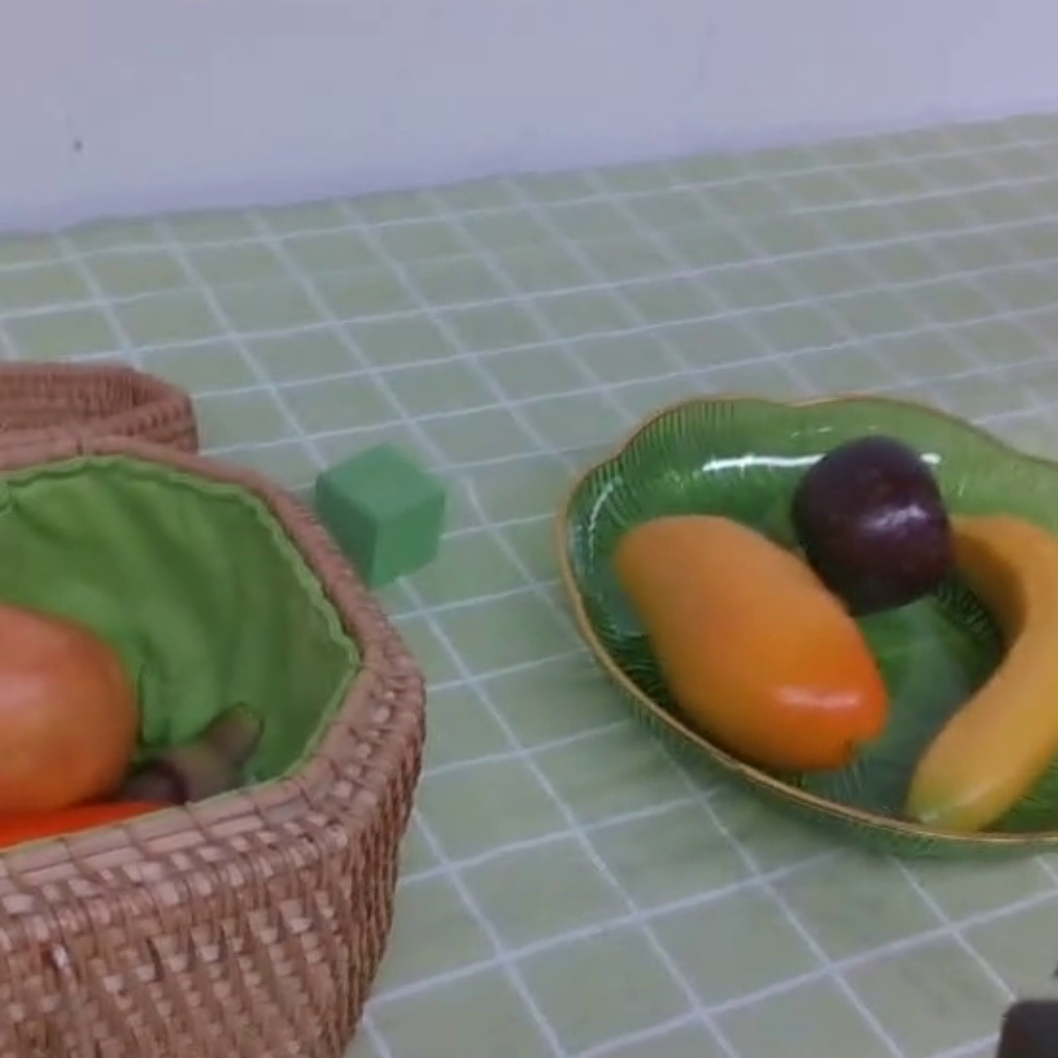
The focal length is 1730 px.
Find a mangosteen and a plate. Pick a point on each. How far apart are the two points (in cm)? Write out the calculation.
Mangosteen: at (874, 536), depth ≈ 62.2 cm
Plate: at (721, 456), depth ≈ 68.9 cm
Difference in the image plane ≈ 5.8 cm
Depth difference = 68.9 − 62.2 = 6.7 cm
Straight-line distance = √(difference in the image plane² + depth difference²) = √(5.8² + 6.7²) = 8.9 cm
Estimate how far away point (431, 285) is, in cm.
84.5
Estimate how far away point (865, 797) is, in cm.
59.6
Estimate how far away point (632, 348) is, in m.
0.816
